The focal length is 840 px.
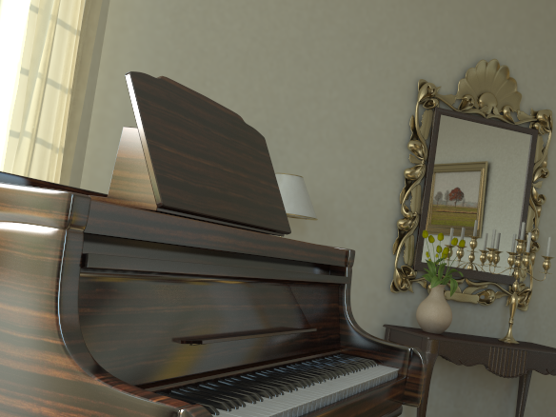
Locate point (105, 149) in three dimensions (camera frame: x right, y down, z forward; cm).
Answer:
(-96, -33, 463)

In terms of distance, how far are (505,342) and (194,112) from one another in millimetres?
4075

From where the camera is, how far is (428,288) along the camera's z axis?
5493 millimetres

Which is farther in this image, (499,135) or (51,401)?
(499,135)

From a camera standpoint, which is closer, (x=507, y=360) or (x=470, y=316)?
(x=507, y=360)

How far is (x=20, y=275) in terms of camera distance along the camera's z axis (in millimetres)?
1128

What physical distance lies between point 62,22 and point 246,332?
8.67ft

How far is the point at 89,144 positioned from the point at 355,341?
260 centimetres

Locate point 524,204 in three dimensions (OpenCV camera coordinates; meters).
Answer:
(1.62, -0.03, 5.78)

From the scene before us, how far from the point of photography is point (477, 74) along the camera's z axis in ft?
18.6

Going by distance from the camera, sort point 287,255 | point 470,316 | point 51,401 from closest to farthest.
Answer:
point 51,401
point 287,255
point 470,316

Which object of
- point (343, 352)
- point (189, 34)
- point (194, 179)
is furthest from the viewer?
point (189, 34)

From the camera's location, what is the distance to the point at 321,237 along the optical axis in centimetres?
521

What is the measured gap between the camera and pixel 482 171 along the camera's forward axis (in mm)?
5644

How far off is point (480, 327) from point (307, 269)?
3.70 m

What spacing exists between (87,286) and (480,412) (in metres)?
4.94

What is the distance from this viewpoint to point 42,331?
3.63ft

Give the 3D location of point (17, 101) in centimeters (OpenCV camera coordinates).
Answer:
(-117, -48, 371)

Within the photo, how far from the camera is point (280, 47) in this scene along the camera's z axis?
200 inches

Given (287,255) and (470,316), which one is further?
(470,316)

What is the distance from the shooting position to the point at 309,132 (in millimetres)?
5167

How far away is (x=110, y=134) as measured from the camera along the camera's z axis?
464cm

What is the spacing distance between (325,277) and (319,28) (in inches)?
127
